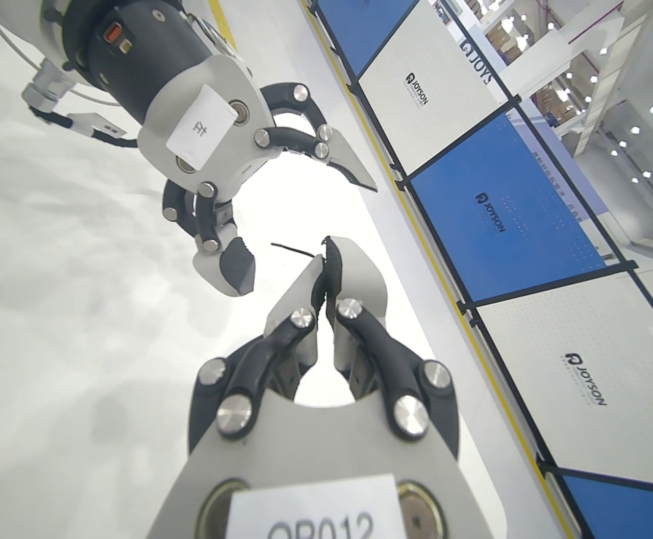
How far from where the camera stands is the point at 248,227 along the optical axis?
1.123ft

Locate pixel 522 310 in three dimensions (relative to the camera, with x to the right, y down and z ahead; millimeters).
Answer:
(1523, 414, 1822)

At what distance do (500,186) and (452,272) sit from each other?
0.81 metres

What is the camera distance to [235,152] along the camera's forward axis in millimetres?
126

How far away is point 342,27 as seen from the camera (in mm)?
2508

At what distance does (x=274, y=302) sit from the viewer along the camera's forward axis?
32.3cm

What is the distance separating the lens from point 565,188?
1600mm

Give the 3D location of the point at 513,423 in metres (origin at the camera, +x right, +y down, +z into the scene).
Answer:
(1.515, 1.362, 1.890)

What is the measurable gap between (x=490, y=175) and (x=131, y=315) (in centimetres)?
235.0

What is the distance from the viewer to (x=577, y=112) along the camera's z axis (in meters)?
3.88

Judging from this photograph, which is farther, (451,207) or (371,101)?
(371,101)

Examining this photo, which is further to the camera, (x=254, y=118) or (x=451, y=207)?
(x=451, y=207)

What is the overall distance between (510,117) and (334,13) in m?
2.25

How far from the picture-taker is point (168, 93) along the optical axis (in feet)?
0.36

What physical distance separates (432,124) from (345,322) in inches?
99.73

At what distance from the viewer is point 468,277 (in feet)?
6.86
